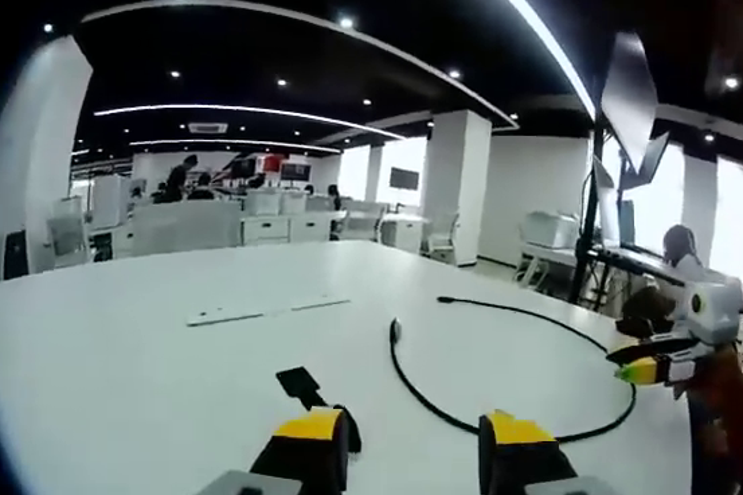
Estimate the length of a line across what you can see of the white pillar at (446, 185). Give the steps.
Physical span ≈ 98.4 cm
Edge pixels: (425, 183), (484, 189)
Span in pixels = √((484 - 425)² + (189 - 183)²) = 59 px
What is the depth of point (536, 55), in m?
2.14
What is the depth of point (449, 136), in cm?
414.7
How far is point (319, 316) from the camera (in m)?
0.43
